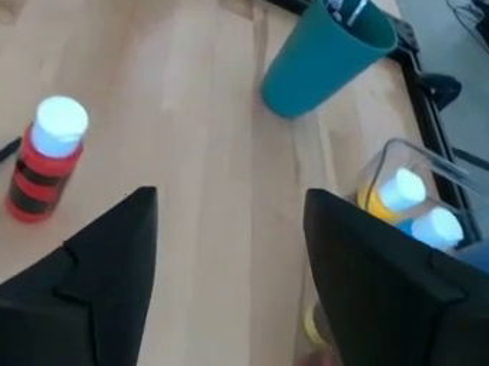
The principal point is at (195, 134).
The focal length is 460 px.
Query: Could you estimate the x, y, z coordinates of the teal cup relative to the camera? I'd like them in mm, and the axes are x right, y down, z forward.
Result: (119, -67, 402)
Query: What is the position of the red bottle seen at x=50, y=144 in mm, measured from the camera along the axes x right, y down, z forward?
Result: (-75, 8, 244)
